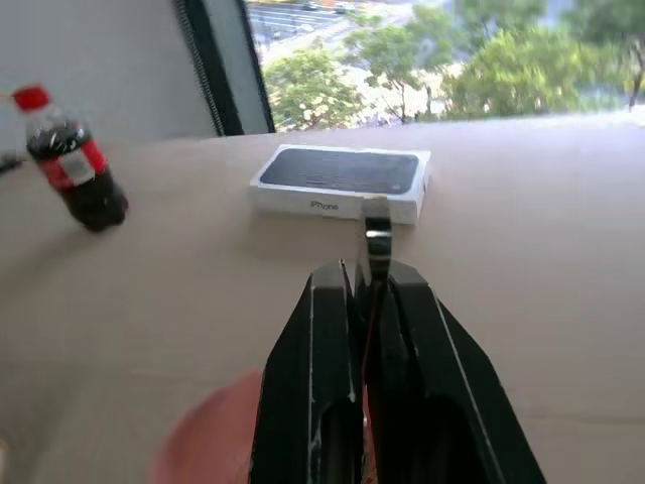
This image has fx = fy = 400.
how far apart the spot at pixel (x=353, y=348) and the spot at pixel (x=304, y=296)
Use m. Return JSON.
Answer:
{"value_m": 0.017}
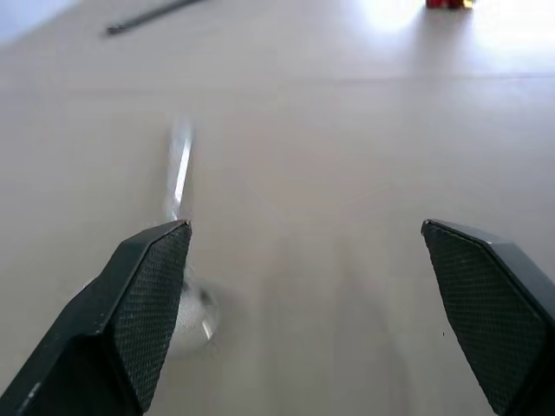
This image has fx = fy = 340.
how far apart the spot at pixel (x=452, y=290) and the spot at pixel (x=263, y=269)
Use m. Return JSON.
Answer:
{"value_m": 0.070}
